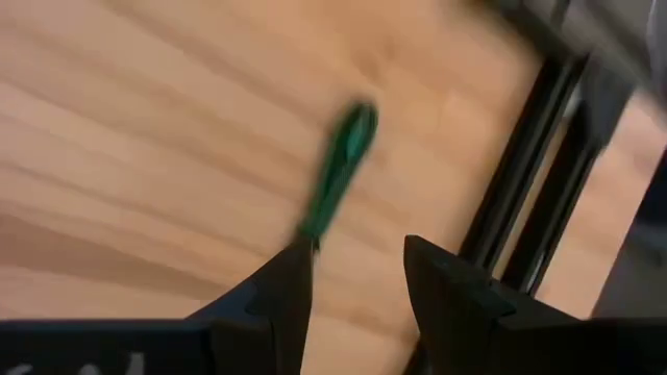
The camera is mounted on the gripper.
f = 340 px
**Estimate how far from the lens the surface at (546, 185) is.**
Roughly 10.8 inches from the viewpoint.

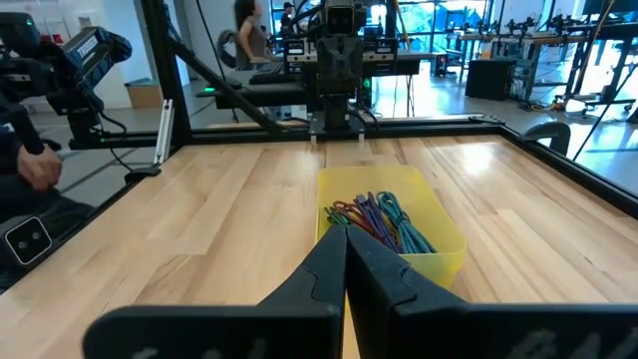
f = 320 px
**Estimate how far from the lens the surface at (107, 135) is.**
Roughly 30.9 inches from the viewpoint.

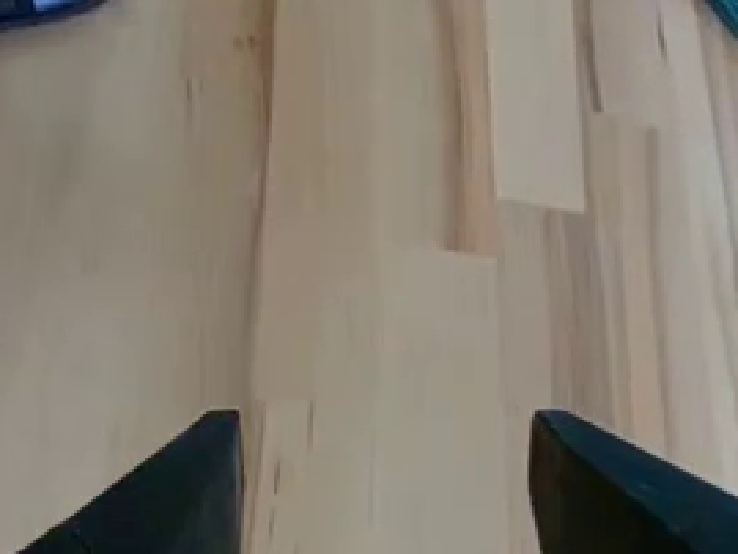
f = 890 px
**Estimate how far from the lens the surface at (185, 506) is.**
Roughly 2.9 inches from the viewpoint.

